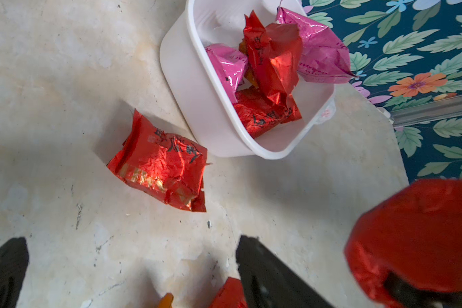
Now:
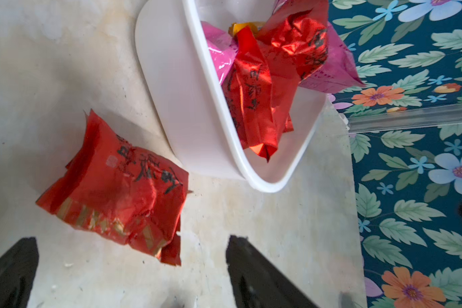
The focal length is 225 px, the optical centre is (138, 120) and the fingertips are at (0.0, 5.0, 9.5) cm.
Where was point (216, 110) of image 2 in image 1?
[221, 102]
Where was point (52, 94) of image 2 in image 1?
[108, 102]
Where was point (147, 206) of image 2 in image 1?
[178, 172]
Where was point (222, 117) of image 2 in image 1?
[226, 106]
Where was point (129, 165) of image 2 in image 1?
[163, 142]
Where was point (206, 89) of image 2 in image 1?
[213, 90]
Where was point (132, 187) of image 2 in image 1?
[166, 155]
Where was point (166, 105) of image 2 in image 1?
[187, 104]
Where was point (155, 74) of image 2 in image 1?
[176, 83]
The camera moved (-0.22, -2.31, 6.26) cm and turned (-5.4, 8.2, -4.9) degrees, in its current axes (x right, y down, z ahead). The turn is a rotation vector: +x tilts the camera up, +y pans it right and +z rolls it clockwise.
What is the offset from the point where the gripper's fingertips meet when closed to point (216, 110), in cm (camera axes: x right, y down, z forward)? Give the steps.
In image 1: (221, 102)
Lens distortion: small
With the camera's turn undone = (221, 102) rotated by (5.4, -8.2, 4.9) degrees = (189, 87)
Shift in x = 189 - 216 = -27 px
Pixels from centre = 189 - 138 = 51 px
Depth = (focal length × move right - pixels from centre × move ahead) / shift = (225 × (-0.22) - 51 × 6.26) / (-27) = (-49.5 - 319.26) / (-27) = -368.76 / (-27) = 13.7 cm
Right of the camera = (x - centre x) × depth / focal length = (216 - 138) × 13.7 / 225 = 4.7 cm
Down from the camera = (y - centre y) × depth / focal length = (110 - 120) × 13.7 / 225 = -0.6 cm
From the fingertips = (right, down, depth) - fingertips = (4.7, -0.6, 13.7) - (0.0, 5.0, 9.5) = (4.7, -5.6, 4.2) cm
Is that point where the fingertips would close? no
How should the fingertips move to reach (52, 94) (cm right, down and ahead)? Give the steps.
In image 1: (108, 102)
Lens distortion: small
With the camera's turn undone = (108, 102) rotated by (5.4, -8.2, 4.9) degrees = (76, 76)
Shift in x = 76 - 52 = 24 px
Pixels from centre = 76 - 138 = -62 px
Depth = (focal length × move right - pixels from centre × move ahead) / shift = (225 × (-0.22) - (-62) × 6.26) / 24 = (-49.5 - (-388.12)) / 24 = 338.62 / 24 = 14.1 cm
Right of the camera = (x - centre x) × depth / focal length = (52 - 138) × 14.1 / 225 = -5.4 cm
Down from the camera = (y - centre y) × depth / focal length = (94 - 120) × 14.1 / 225 = -1.6 cm
From the fingertips = (right, down, depth) - fingertips = (-5.4, -1.6, 14.1) - (0.0, 5.0, 9.5) = (-5.4, -6.6, 4.6) cm
Is that point where the fingertips would close? no
